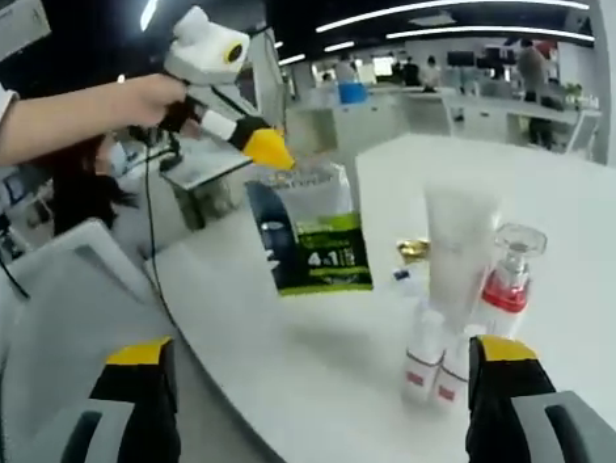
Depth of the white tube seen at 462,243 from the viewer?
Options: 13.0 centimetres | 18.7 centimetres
18.7 centimetres

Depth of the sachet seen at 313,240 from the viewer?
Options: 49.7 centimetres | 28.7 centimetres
28.7 centimetres

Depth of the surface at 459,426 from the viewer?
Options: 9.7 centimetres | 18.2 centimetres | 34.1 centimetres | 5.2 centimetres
18.2 centimetres

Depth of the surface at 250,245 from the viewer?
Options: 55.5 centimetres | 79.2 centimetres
55.5 centimetres

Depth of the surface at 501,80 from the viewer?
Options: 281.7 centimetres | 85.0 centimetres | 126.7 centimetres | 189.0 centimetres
281.7 centimetres

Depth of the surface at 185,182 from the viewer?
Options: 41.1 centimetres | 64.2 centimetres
64.2 centimetres

